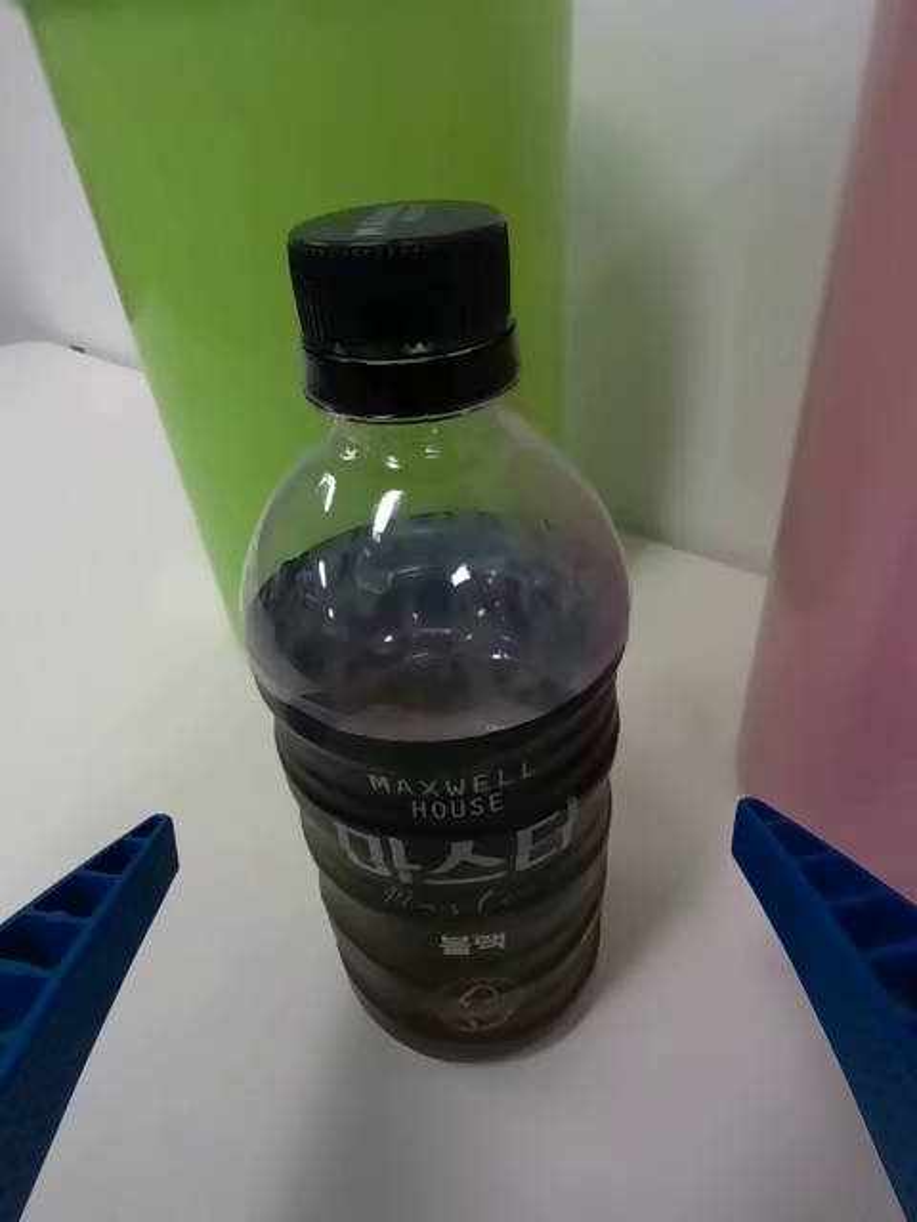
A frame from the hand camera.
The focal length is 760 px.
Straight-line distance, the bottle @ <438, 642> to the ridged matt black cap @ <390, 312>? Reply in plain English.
4.6 centimetres
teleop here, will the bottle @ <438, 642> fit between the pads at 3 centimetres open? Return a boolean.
false
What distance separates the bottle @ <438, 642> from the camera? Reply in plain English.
11.1 centimetres, roughly.
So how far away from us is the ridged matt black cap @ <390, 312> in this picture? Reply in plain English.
The ridged matt black cap @ <390, 312> sits about 9.4 centimetres away.
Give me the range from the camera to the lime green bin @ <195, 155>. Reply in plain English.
The depth is 18.1 centimetres.
